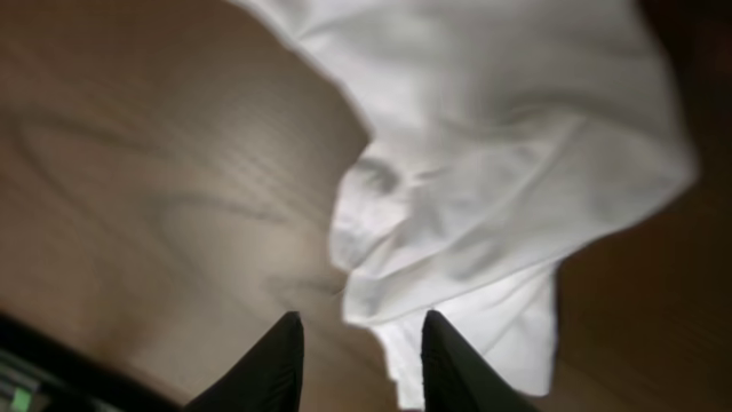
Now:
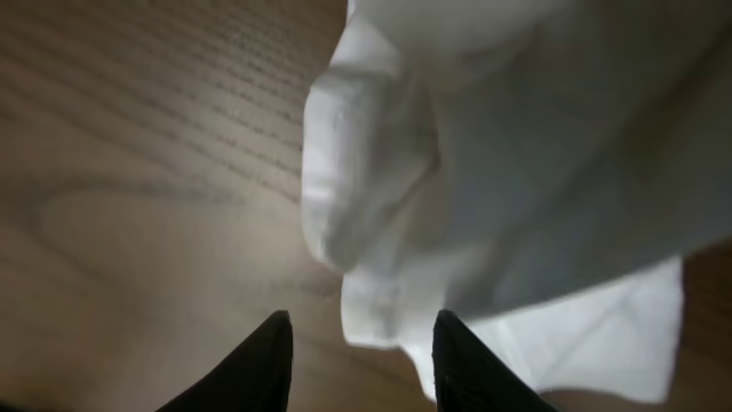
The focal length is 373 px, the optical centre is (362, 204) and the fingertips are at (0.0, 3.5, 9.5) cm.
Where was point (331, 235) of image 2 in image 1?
[346, 250]
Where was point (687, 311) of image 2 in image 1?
[558, 331]
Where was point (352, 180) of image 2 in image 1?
[362, 219]
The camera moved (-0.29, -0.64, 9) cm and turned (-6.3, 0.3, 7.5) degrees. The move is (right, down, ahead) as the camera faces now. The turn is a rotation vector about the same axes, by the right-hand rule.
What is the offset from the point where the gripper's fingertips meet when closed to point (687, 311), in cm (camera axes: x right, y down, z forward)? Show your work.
In image 1: (558, 331)
Lens distortion: small
Corrected for the turn = (558, 331) rotated by (6.3, -0.3, -7.5) degrees = (562, 261)
Shift in x = 562 - 687 = -125 px
Pixels from centre = 562 - 362 = 200 px
Depth = (focal length * move right - pixels from centre * move ahead) / shift = (373 * (-0.29) - 200 * 9) / (-125) = (-108.17 - 1800) / (-125) = -1908.17 / (-125) = 15.3 cm
Right of the camera ≈ 13.5 cm
Down from the camera ≈ 4.5 cm
Offset = (right, down, depth) - fingertips = (13.5, 4.5, 15.3) - (0.0, 3.5, 9.5) = (13.5, 1.0, 5.8) cm
Between the fingers? no
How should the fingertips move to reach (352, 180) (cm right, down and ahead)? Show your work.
In image 1: (362, 219)
Lens distortion: small
Corrected for the turn = (362, 219) rotated by (6.3, -0.3, -7.5) degrees = (359, 178)
Shift in x = 359 - 352 = 7 px, too small to triangulate
Depth by eye ≈ 12.9 cm
Right of the camera = (x - centre x) * depth / focal length = (352 - 362) * 12.9 / 373 = -0.3 cm
Down from the camera = (y - centre y) * depth / focal length = (180 - 204) * 12.9 / 373 = -0.8 cm
Offset = (right, down, depth) - fingertips = (-0.3, -0.8, 12.9) - (0.0, 3.5, 9.5) = (-0.3, -4.3, 3.4) cm
Between the fingers? no
